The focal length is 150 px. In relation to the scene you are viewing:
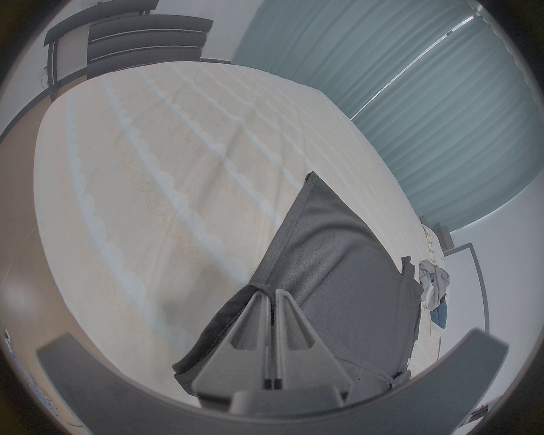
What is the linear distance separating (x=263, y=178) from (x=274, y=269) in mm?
117

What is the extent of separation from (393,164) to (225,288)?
1715mm

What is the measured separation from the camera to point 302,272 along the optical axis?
6.33 inches

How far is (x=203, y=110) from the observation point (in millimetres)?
194

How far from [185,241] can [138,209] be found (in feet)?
0.179

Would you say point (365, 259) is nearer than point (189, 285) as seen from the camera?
No

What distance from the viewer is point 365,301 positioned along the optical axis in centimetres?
18.7

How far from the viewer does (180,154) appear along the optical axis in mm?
146

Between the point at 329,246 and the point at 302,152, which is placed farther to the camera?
the point at 302,152

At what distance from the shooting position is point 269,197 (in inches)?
7.37

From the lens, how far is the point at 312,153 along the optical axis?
0.979 feet

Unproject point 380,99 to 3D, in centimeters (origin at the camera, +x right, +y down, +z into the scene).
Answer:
(96.2, -103.3, 87.7)

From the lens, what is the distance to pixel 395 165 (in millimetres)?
1138

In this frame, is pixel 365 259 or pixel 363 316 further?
pixel 365 259

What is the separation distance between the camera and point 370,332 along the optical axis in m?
0.166

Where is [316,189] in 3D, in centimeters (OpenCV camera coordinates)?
(7.4, -4.5, 23.6)

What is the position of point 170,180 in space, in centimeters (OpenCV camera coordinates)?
(-10.2, -3.7, 12.9)

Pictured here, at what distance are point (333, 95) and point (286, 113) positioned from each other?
129.4 cm

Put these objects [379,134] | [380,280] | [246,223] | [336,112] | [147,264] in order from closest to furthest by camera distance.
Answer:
[147,264] → [246,223] → [380,280] → [336,112] → [379,134]

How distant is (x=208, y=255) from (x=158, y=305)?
61 mm

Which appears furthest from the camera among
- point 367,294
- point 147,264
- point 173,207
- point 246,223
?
point 367,294

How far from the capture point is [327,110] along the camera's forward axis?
61.5 cm

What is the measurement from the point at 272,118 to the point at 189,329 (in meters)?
0.364
